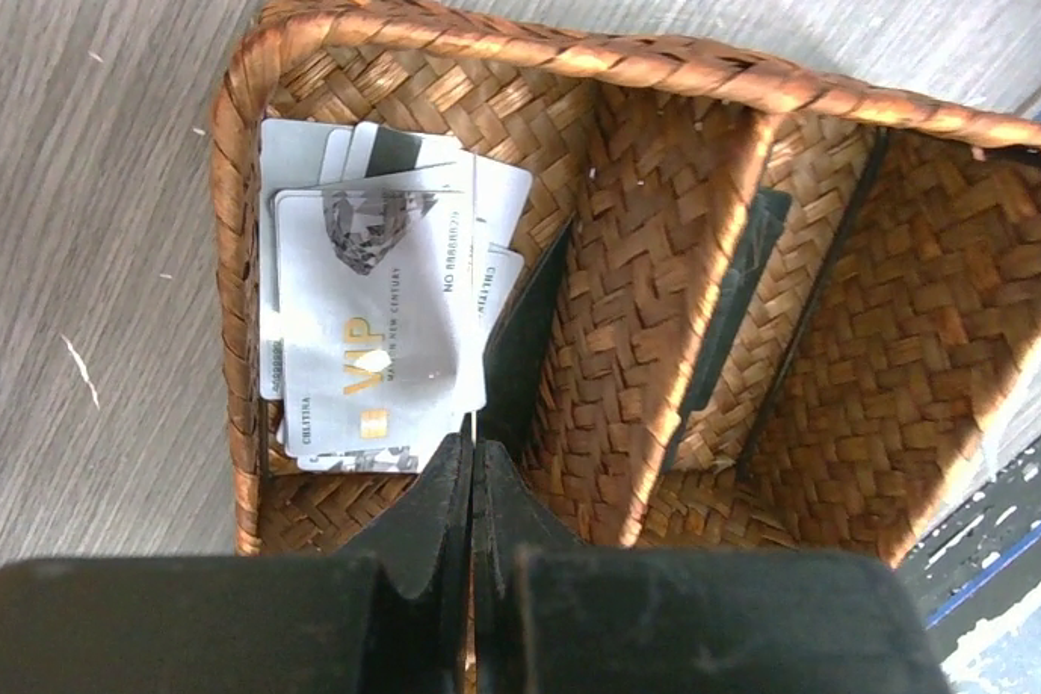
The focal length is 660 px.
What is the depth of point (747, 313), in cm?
23.2
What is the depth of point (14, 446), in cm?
20.6
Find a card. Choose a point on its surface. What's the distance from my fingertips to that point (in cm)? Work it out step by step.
Where the fingertips would meet: pixel (469, 445), depth ≈ 14.9 cm
Card: pixel (375, 310), depth ≈ 19.3 cm
Forward = object depth − fingertip depth = 19.3 − 14.9 = 4.4 cm
Right of the fingertips ≈ -2.9 cm
Down from the fingertips ≈ -3.5 cm
Straight-line distance = √(forward² + right² + down²) = √(4.4² + (-2.9)² + (-3.5)²) = 6.3 cm
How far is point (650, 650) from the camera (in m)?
0.031
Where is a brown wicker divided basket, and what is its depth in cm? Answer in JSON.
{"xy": [651, 124], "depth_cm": 15.5}
